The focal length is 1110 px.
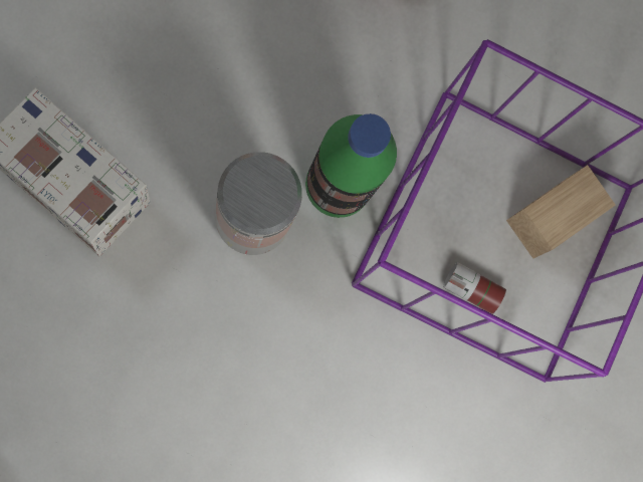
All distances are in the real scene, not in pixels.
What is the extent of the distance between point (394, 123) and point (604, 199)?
0.657 ft

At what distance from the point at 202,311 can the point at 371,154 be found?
243mm

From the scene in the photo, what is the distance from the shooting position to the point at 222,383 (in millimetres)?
963

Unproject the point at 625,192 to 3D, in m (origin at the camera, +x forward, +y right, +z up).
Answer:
(1.024, 0.282, 0.045)

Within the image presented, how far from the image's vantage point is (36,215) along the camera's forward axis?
0.97m

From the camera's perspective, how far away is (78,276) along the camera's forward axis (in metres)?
0.96

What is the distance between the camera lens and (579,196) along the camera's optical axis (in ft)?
3.16

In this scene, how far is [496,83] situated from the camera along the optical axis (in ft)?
3.39

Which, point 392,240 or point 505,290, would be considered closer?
point 392,240

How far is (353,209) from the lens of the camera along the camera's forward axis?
37.83 inches

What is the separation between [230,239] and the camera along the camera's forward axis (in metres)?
0.94

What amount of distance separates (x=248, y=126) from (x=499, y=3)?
266mm

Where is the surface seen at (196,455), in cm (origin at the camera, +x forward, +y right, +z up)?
(95.2, -10.6, -18.2)

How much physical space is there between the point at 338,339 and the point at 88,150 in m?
0.27

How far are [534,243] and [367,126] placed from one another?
244 millimetres

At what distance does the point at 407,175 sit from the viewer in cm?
100.3

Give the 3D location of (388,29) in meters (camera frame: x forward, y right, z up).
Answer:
(1.028, 0.062, 0.195)

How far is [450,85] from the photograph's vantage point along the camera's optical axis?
994 millimetres

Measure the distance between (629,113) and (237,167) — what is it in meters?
0.31
